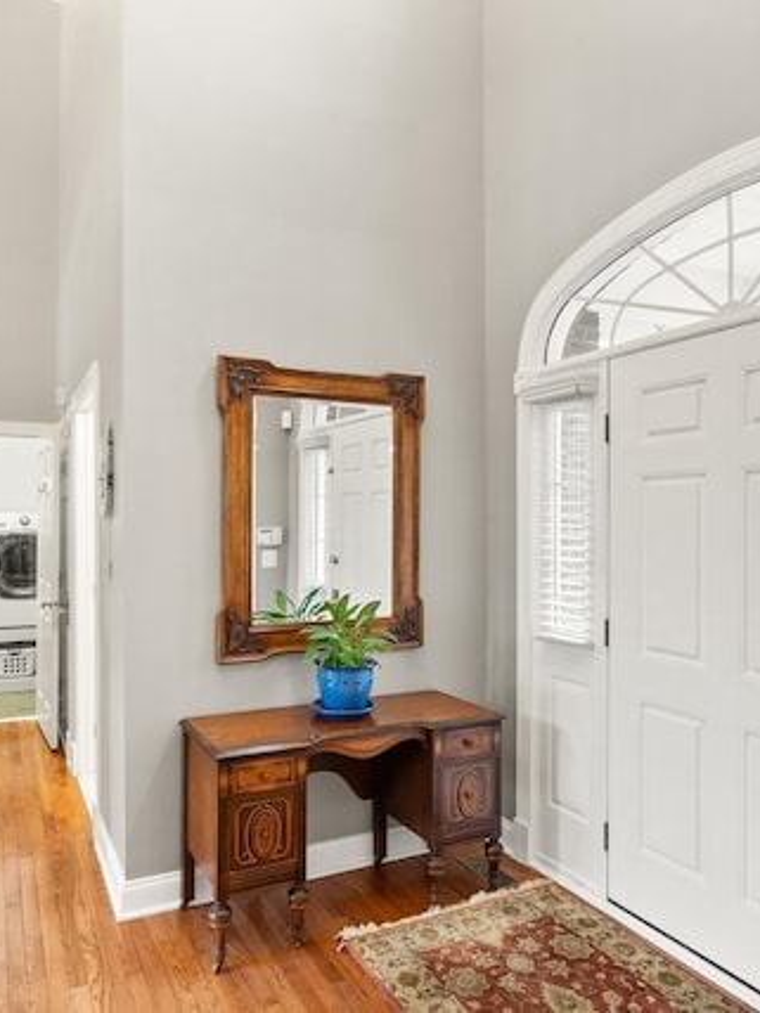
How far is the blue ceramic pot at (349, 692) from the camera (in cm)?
285.7
